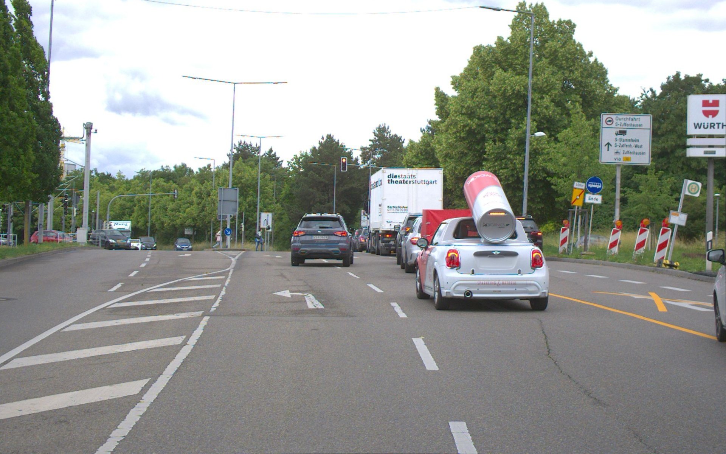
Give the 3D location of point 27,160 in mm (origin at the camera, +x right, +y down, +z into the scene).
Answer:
(-11024, -2044, 42823)

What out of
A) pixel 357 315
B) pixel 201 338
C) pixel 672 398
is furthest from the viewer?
pixel 357 315

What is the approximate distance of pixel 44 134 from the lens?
142ft

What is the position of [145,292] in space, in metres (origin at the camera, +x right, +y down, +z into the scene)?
(-3.74, 1.20, 22.55)

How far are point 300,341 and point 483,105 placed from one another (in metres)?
49.6

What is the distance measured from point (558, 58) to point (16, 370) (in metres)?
53.9

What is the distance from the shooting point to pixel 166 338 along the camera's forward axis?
14455mm

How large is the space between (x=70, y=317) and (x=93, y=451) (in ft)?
31.2

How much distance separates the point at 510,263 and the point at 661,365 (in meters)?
6.51

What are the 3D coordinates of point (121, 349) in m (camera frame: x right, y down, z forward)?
(-2.48, 1.30, 13.43)

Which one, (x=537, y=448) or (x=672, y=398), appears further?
(x=672, y=398)

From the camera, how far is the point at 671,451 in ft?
27.0

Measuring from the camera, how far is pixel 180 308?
18950mm

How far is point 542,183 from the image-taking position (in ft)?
204

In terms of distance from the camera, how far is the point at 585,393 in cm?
1084

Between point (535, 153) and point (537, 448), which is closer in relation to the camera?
point (537, 448)

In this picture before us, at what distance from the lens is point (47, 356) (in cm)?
1274

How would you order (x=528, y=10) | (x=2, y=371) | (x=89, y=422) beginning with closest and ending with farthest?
1. (x=89, y=422)
2. (x=2, y=371)
3. (x=528, y=10)

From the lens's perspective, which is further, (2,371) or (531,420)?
(2,371)

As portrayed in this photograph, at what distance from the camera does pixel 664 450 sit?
27.2 ft

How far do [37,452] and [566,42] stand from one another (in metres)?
58.1

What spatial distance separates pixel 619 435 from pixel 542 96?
51.9 meters

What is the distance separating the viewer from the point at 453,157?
6665 cm
